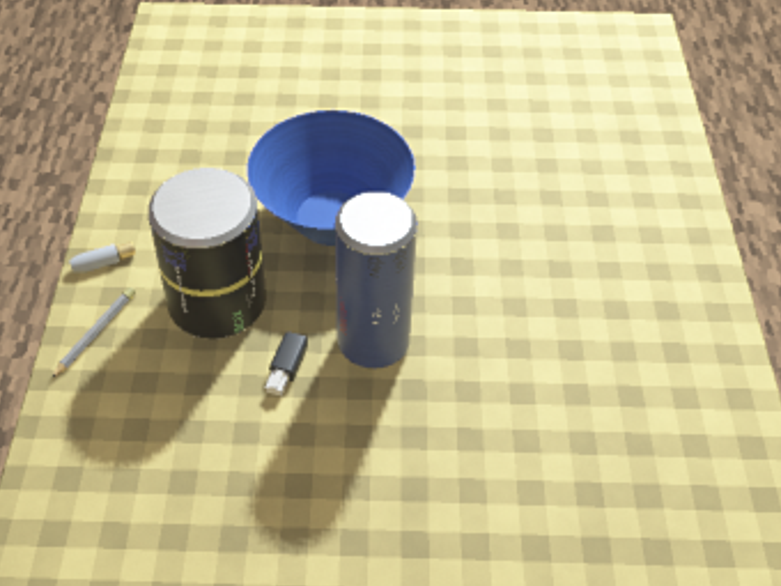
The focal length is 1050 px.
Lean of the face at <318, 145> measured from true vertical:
31°
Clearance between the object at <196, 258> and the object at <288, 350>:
2.8 centimetres
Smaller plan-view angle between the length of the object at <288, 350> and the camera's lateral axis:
73°
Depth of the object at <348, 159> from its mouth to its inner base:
5.8 centimetres
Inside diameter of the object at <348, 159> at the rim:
12.7 centimetres
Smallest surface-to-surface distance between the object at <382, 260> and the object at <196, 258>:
5.9 centimetres
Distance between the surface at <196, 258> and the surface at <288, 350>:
10.1 centimetres
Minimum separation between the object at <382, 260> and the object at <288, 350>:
2.1 centimetres
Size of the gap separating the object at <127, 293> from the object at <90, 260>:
2.8 centimetres
